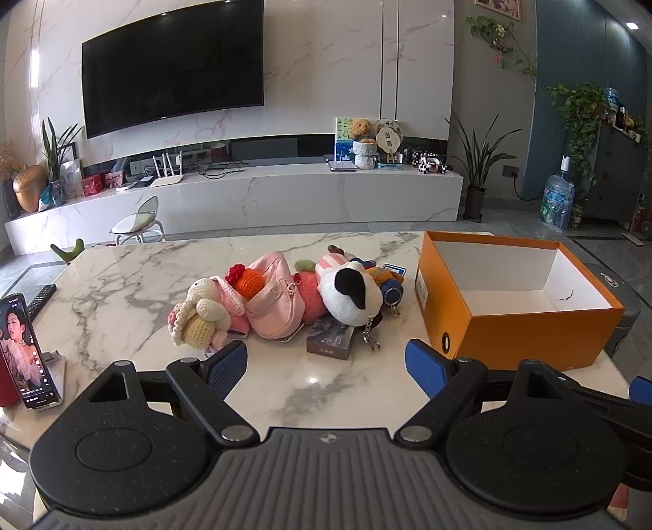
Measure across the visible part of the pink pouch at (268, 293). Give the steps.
Physical span ≈ 12.1 cm
Edge pixels: (255, 261), (287, 338)
Span in the image = √((287 − 255)² + (338 − 261)²) = 83 px
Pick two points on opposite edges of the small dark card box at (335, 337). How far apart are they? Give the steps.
Physical span ≈ 6.0 cm
Edge pixels: (310, 330), (353, 342)
Span in the image = √((353 − 310)² + (342 − 330)²) = 45 px
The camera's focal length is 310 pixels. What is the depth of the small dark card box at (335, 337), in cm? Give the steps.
Depth = focal length × physical span / span in the image = 310 × 6.0 / 45 = 41.3 cm
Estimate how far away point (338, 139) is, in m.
1.713
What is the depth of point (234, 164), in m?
1.747
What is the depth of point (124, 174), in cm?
163.1
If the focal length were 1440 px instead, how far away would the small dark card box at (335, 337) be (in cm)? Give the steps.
Depth = focal length × physical span / span in the image = 1440 × 6.0 / 45 = 192.0 cm
